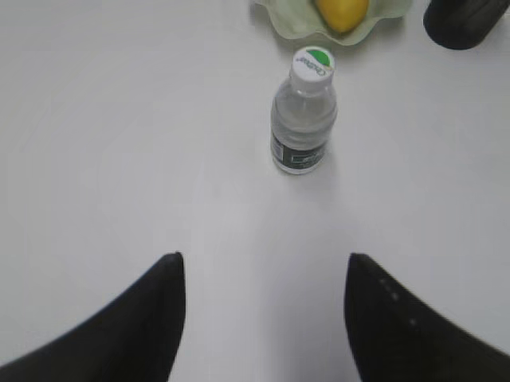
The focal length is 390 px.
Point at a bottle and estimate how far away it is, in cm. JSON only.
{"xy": [303, 122], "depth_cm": 32.7}
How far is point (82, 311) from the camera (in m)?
0.401
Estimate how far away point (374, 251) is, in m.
0.406
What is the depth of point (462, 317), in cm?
38.3
